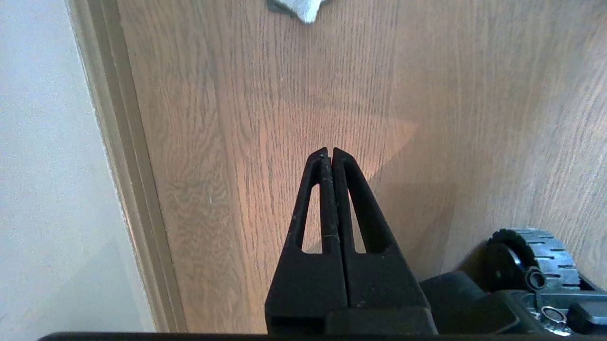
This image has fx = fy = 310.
**Question:** Any brown wood-grain plank floor in view? Answer yes or no.
**Answer:** Yes.

**Question:** Camera-to-pale skirting board seen at 123,156 range, in mm?
**Answer:** 416

**Question:** Point to the white wall, then give the depth in mm.
**Answer:** 42,141, 305 millimeters

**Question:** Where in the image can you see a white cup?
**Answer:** Not in the image.

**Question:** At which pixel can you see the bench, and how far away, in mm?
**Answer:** Not in view.

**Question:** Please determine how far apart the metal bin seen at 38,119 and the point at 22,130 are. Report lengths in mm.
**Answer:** Not visible.

